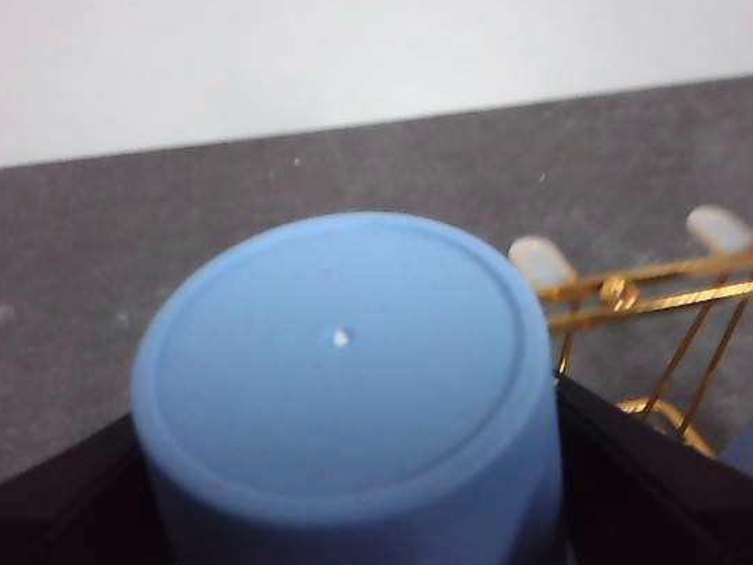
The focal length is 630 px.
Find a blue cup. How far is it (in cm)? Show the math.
Position in the image: (344, 411)
Edges: (132, 407), (553, 399)
Apparent size = √((553 − 132)² + (407 − 399)²) = 421 px
Physical size ≈ 5.5 cm
Distance from the camera = focal length × physical size / apparent size = 630 × 5.5 / 421 = 8.2 cm
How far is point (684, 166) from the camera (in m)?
0.59
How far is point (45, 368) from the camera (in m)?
0.42
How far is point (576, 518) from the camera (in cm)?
10.9
